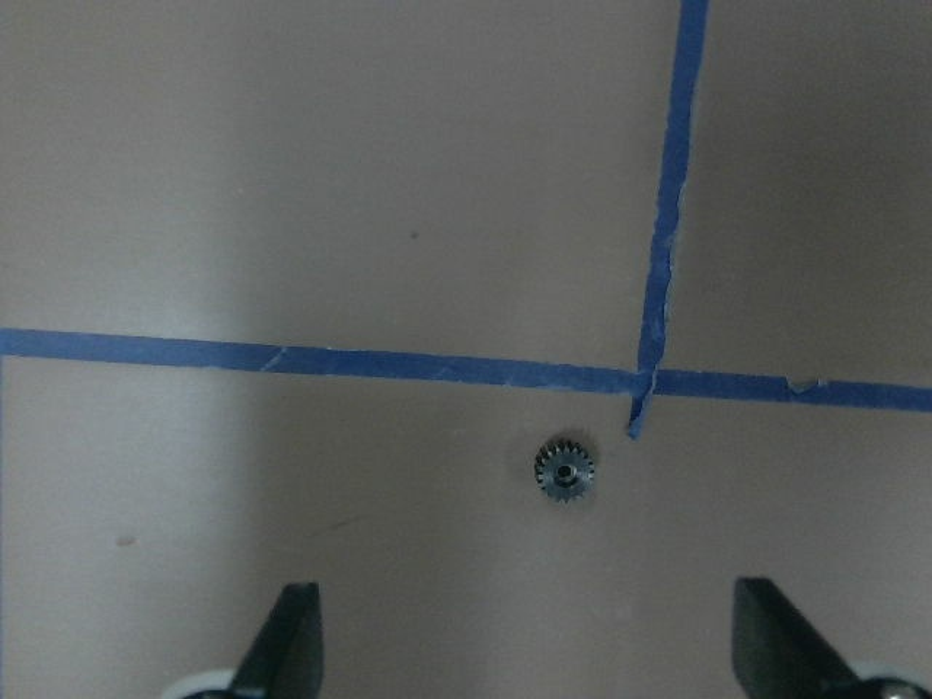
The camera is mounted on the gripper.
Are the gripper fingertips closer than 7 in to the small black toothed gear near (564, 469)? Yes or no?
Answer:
Yes
